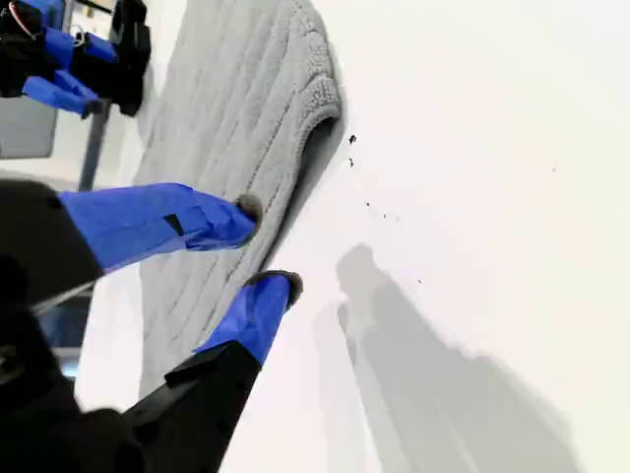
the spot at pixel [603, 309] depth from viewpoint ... 3.3in
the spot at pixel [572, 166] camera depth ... 3.7in
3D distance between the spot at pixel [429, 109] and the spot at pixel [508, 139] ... 1.2in
